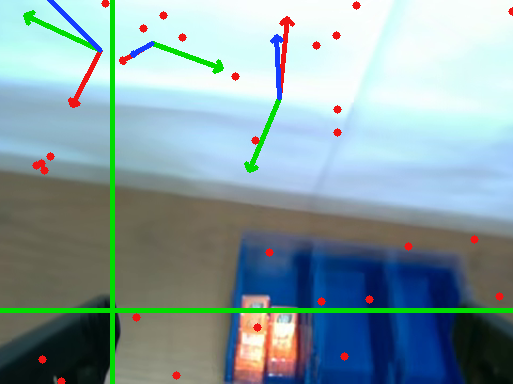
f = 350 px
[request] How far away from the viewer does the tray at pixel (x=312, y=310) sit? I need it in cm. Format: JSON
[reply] {"result_cm": 39.1}
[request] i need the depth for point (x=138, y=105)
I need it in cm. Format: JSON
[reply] {"result_cm": 42.4}
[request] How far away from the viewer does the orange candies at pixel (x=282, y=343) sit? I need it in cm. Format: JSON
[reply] {"result_cm": 42.3}
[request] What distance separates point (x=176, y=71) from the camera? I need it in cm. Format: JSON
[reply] {"result_cm": 37.8}
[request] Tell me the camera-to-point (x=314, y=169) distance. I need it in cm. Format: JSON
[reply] {"result_cm": 48.4}
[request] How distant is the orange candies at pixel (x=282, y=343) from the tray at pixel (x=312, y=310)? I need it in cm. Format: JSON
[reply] {"result_cm": 6.7}
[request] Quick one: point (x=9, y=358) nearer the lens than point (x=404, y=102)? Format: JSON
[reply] {"result": true}
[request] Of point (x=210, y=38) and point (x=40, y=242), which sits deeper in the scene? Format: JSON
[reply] {"result": "point (x=40, y=242)"}
